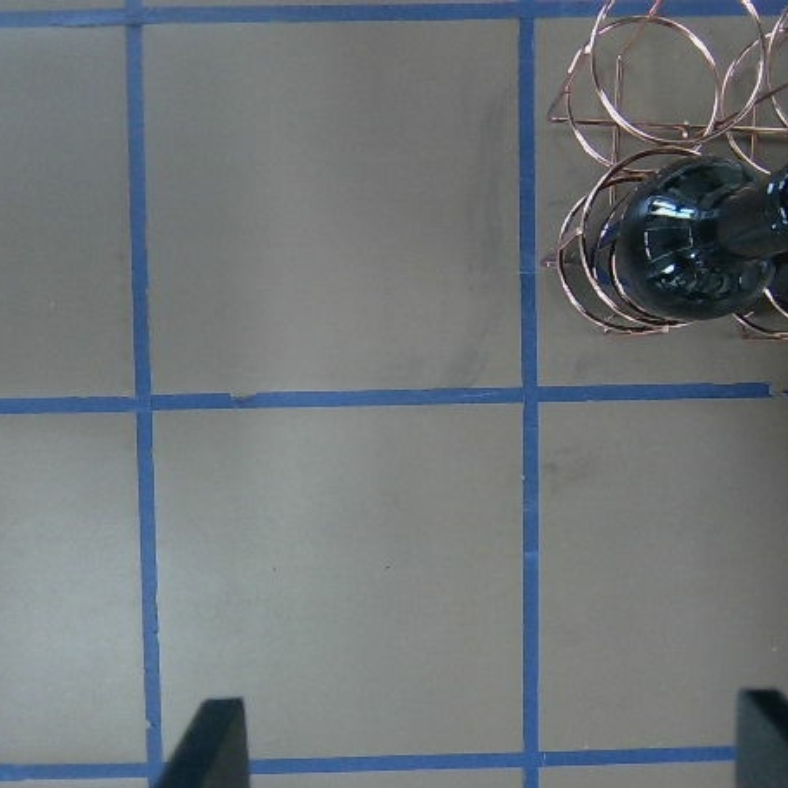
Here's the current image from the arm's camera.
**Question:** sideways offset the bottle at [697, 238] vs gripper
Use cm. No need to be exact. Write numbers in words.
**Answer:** Right ten centimetres

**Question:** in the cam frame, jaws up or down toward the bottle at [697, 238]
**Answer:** Up

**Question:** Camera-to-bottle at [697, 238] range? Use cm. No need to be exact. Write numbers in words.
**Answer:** Thirty-three centimetres

